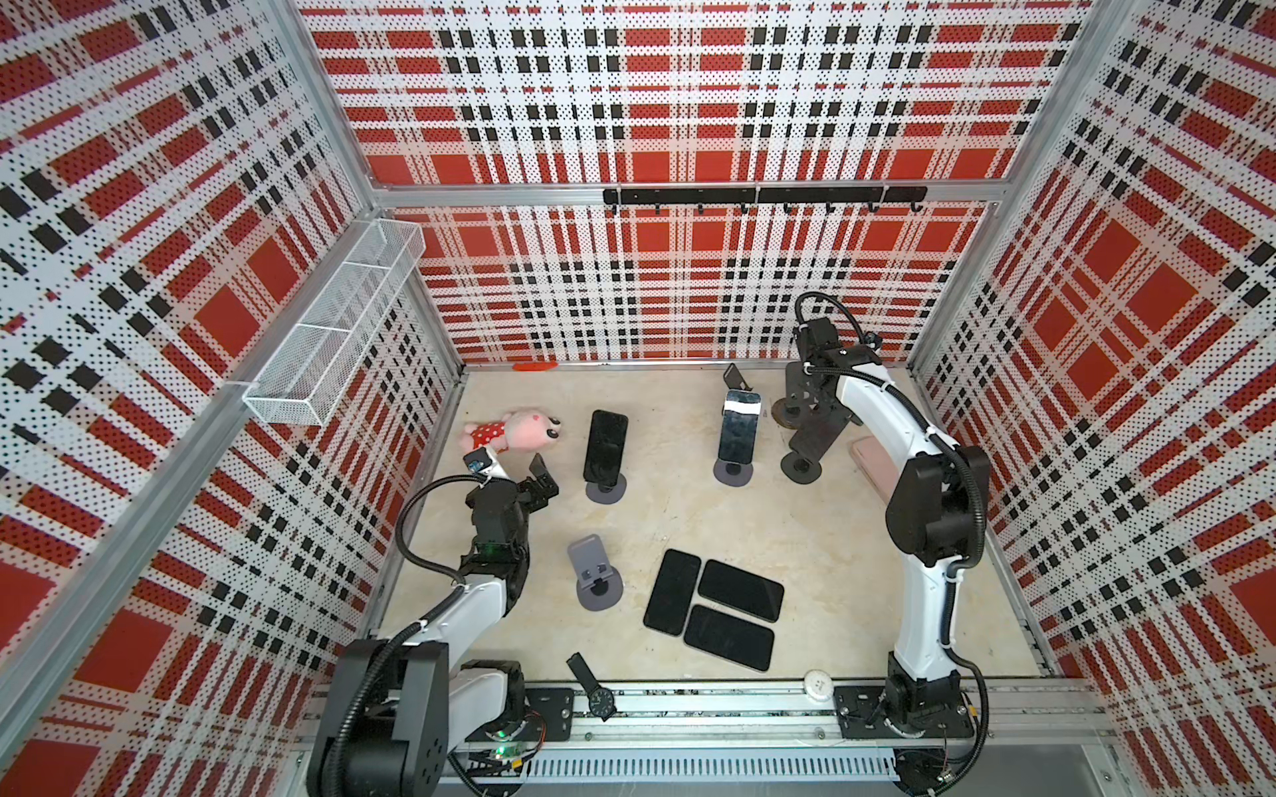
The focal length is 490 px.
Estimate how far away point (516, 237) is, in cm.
100.4
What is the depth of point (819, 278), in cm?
110.1
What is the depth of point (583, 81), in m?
0.783
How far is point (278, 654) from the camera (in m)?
0.705
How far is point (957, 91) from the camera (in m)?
0.799
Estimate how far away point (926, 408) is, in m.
1.211
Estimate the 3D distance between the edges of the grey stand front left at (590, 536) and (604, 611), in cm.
14.8
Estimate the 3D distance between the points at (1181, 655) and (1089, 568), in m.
0.156
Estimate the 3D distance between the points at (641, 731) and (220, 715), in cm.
55.0
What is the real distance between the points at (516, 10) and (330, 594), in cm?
96.3
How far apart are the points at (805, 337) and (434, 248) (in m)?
0.772
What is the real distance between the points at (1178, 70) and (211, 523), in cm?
136.5
